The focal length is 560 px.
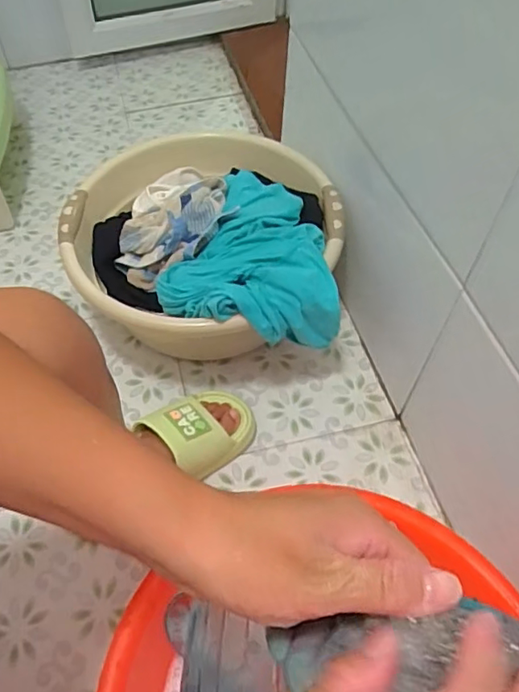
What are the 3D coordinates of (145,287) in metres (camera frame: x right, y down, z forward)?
(-0.185, -0.095, 0.877)

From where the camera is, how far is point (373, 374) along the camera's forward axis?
88.6 centimetres

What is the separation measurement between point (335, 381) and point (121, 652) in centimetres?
50.4

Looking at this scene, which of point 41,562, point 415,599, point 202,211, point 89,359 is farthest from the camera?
point 202,211

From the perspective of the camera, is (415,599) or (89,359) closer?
(415,599)

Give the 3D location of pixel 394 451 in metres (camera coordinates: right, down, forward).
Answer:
(0.188, 0.146, 0.812)

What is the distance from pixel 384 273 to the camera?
37.78 inches

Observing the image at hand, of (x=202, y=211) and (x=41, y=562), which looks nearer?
(x=41, y=562)

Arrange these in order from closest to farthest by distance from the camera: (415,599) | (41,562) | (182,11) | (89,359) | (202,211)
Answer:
(415,599)
(89,359)
(41,562)
(202,211)
(182,11)

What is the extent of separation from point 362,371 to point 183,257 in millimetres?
331

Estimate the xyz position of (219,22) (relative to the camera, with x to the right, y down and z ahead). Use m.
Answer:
(-0.107, -0.860, 1.413)

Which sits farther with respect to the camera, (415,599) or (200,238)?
(200,238)

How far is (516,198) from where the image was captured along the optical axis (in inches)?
19.79

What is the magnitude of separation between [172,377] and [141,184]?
351 mm

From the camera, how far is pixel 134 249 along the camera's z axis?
34.01 inches

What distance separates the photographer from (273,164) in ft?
3.02

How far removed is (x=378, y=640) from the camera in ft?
0.76

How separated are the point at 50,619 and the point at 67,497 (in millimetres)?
539

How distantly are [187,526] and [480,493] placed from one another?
673 mm

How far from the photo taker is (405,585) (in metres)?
0.24

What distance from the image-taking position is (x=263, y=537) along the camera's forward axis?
235 mm

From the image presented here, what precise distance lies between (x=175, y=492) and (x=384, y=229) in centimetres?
75.1

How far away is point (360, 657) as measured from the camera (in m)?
0.23
